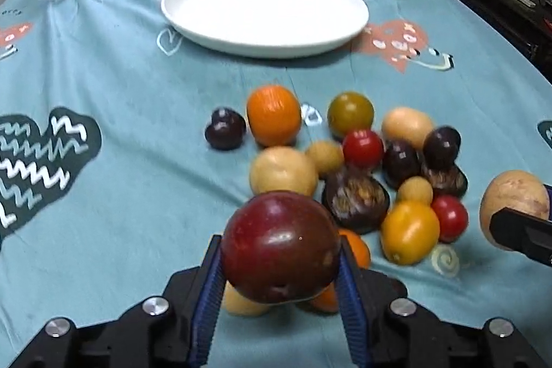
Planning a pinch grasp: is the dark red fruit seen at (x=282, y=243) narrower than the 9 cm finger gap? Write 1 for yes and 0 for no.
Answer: 1
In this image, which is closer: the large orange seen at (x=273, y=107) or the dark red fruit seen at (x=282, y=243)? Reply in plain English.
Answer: It's the dark red fruit.
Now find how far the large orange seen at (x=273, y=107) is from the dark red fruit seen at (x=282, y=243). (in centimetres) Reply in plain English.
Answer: Approximately 15.6 cm.
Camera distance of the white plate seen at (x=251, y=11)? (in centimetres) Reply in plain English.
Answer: It's about 40.9 cm away.
